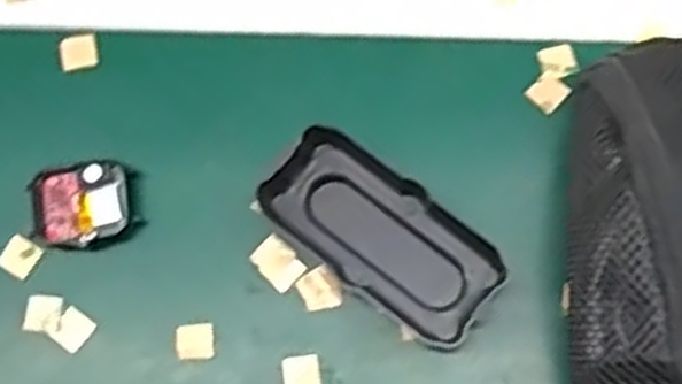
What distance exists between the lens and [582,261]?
0.347 metres

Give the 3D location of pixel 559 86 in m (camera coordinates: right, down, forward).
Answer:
(0.104, -0.050, 0.422)

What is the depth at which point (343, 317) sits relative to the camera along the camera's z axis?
1.334 ft

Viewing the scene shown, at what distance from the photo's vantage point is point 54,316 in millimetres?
423

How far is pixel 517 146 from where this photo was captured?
422 mm

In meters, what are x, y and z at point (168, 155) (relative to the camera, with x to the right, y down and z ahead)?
(-0.079, -0.016, 0.439)

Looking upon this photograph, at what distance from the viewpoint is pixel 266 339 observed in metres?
0.409

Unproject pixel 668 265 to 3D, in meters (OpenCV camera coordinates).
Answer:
(0.119, 0.026, 0.315)

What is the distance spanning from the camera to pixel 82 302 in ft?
1.391

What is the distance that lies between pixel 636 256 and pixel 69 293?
252mm

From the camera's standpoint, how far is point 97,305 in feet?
1.392

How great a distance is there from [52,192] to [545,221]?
0.225 meters

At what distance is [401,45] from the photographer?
43.7 cm

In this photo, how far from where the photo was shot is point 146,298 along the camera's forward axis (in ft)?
1.384

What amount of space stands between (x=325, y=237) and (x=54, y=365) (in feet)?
0.438
